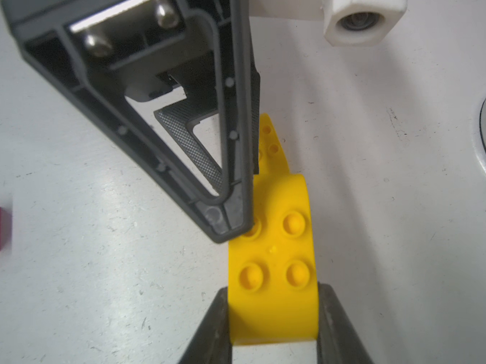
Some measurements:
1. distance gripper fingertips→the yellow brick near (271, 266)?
roughly 20 millimeters
